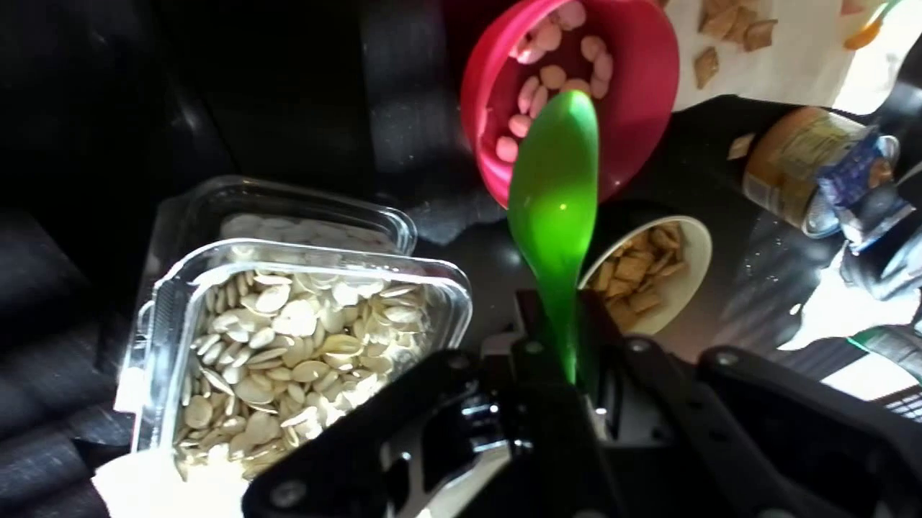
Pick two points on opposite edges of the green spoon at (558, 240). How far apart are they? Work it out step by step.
Real span: about 2.3 cm
Opposite edges: (513, 240), (590, 241)
Span in the image = sqrt((590 - 513)^2 + (241 - 240)^2) = 77 px
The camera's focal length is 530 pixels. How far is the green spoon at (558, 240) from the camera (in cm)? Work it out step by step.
Depth = focal length * real span / span in the image = 530 * 2.3 / 77 = 15.8 cm
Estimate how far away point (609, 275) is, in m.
0.366
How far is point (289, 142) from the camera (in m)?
0.258
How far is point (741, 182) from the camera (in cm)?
43.1
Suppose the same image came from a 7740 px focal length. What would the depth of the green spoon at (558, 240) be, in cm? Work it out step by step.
Depth = focal length * real span / span in the image = 7740 * 2.3 / 77 = 231.2 cm
